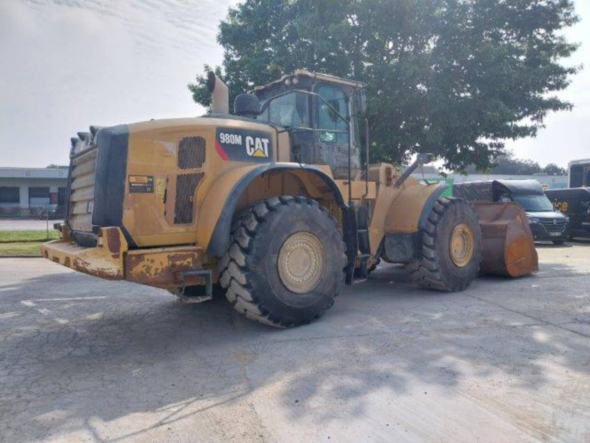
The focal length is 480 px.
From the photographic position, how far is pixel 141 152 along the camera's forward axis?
459cm

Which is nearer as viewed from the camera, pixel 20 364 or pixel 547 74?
pixel 20 364

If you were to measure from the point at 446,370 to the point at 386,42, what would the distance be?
31.3 feet

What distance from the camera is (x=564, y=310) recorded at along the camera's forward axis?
237 inches

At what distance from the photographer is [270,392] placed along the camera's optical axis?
3584mm

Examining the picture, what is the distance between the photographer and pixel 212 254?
15.3 ft

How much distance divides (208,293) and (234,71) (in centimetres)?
1000

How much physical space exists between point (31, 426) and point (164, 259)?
1781 mm

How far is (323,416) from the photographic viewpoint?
317 cm

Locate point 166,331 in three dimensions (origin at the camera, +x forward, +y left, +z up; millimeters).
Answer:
(5414, 1444, -1236)

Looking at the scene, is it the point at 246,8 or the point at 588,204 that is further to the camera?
the point at 588,204

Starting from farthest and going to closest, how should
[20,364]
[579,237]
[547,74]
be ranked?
[579,237]
[547,74]
[20,364]

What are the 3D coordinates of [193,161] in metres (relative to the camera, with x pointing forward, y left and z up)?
(4.85, 1.02, 0.61)

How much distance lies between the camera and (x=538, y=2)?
38.5 feet

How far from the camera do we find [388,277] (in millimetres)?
8945

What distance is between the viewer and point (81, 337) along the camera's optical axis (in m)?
5.19

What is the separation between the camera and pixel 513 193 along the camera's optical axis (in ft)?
56.9

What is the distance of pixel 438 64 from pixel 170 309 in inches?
326

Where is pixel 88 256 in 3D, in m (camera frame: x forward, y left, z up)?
(4.34, 1.86, -0.32)

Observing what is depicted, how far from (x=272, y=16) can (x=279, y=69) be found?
65.0 inches

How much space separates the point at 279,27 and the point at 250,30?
2.57 feet

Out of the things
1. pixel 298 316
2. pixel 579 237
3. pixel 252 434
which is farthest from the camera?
pixel 579 237

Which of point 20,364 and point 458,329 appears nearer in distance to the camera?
point 20,364
